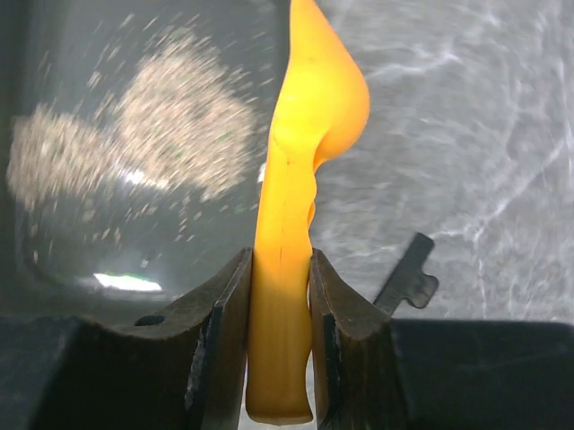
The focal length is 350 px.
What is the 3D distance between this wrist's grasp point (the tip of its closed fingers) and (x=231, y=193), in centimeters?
20.3

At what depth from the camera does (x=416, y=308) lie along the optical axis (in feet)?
1.22

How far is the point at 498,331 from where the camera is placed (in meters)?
0.03

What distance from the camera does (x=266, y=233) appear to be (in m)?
0.13

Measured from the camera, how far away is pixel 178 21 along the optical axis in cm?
32.9

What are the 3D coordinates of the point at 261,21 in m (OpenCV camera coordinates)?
(-0.031, -0.186, 0.340)

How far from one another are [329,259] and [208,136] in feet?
0.56

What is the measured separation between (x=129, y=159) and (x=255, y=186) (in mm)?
119

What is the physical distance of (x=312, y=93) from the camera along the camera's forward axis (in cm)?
15.9

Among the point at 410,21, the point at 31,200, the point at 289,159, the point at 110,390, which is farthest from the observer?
the point at 410,21

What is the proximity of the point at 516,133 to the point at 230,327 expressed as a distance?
42.0 cm

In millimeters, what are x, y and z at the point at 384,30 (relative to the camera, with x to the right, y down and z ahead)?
(95, -191, 366)

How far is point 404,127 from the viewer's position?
37.1cm

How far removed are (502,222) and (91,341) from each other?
0.43m

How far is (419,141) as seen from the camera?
1.224ft

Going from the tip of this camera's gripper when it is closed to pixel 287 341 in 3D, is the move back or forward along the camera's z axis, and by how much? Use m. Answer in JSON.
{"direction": "back", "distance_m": 0.031}

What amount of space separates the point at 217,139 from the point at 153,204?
0.283ft

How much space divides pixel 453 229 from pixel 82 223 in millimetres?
370

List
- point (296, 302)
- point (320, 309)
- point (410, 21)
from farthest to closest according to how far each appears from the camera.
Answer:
point (410, 21) > point (296, 302) > point (320, 309)

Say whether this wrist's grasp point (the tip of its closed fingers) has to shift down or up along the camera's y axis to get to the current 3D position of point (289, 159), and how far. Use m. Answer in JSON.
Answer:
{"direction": "up", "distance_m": 0.041}

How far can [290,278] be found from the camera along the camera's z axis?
12.7cm

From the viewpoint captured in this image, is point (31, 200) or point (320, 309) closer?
point (320, 309)

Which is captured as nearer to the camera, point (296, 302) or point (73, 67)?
point (296, 302)

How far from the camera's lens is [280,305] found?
123 mm

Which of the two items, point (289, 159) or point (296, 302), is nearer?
point (296, 302)

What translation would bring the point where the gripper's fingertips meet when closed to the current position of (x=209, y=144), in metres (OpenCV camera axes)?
(-0.075, -0.084, 0.188)

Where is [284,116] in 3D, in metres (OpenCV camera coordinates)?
(-0.004, -0.043, 0.155)
